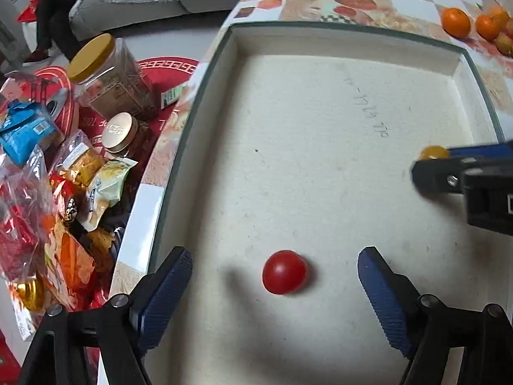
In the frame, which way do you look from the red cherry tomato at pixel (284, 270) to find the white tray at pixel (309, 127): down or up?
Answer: up
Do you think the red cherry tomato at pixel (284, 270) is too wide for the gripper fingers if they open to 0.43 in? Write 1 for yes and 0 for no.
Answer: 1
